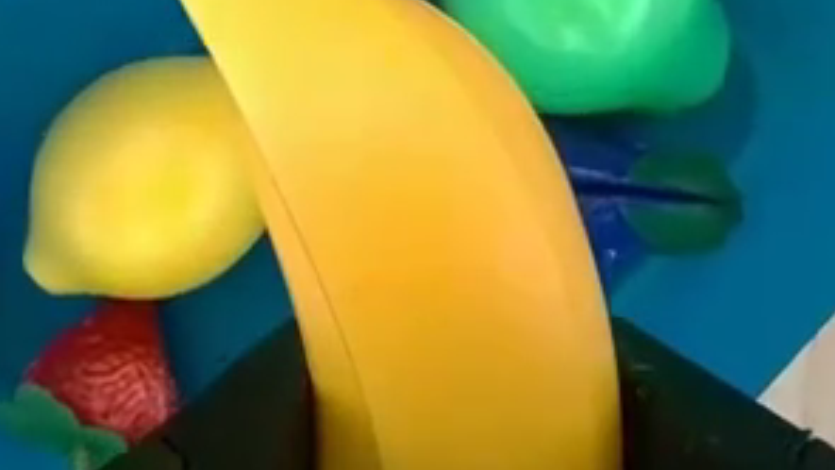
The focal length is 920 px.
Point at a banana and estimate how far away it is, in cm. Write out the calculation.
Location: (403, 159)
Endpoints: (301, 331), (597, 282)
Apparent span = √((597 - 301)² + (331 - 282)²) = 300 px
Real span ≈ 2.7 cm
Distance = focal length · real span / apparent span = 920 · 2.7 / 300 = 8.3 cm
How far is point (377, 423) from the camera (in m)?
0.078
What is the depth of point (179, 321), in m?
0.194
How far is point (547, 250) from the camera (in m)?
0.079
